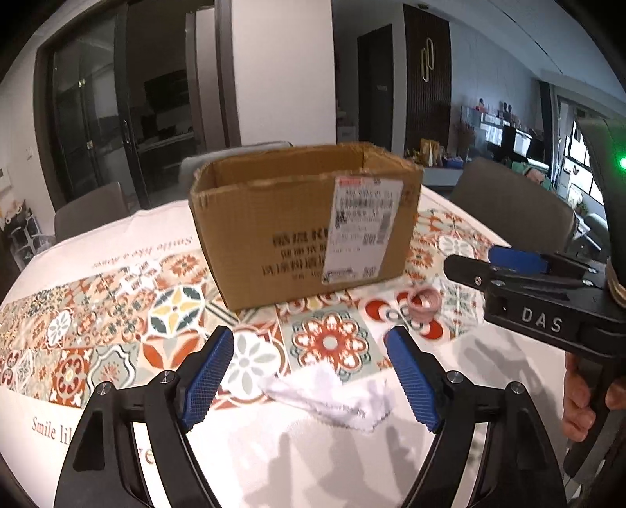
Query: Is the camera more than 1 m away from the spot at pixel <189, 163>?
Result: No
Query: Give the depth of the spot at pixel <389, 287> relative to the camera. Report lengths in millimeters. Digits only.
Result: 297
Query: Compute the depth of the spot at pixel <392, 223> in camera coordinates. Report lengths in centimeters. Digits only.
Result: 24.6
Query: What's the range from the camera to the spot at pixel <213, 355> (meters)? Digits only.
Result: 0.090
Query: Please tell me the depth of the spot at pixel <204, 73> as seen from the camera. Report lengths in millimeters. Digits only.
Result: 1015
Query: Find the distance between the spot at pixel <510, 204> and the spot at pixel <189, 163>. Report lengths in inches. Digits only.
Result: 33.6
